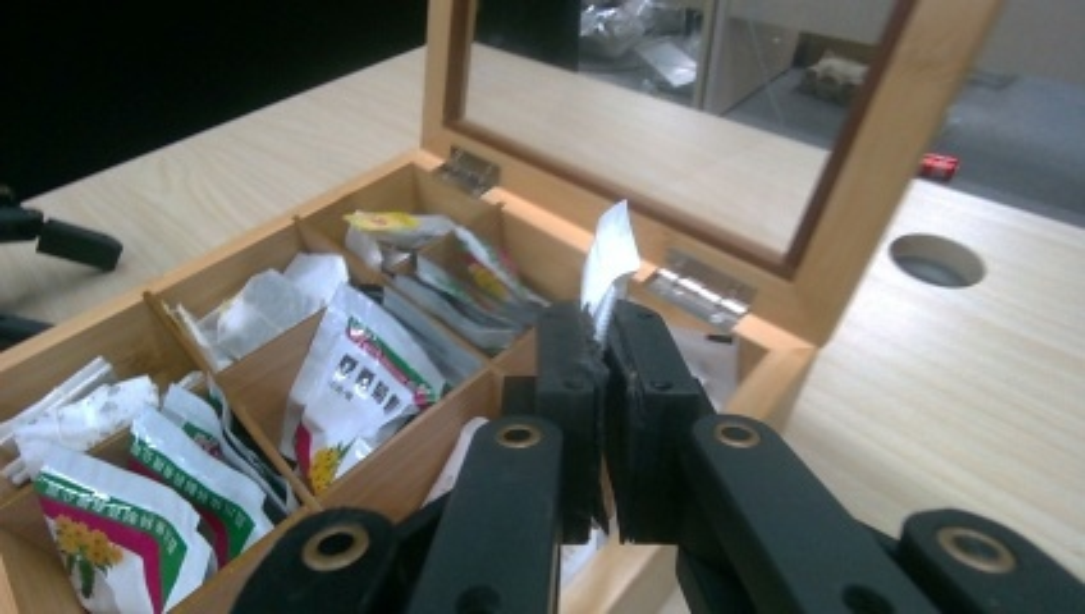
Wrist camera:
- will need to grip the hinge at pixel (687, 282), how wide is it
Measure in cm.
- around 1.8 cm
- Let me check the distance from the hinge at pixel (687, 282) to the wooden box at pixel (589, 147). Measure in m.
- around 0.078 m
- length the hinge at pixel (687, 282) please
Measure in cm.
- around 3.4 cm
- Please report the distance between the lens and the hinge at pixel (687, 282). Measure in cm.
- around 21.6 cm
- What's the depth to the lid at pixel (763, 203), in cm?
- around 20.2 cm
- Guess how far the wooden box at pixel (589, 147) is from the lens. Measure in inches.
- around 9.8 in
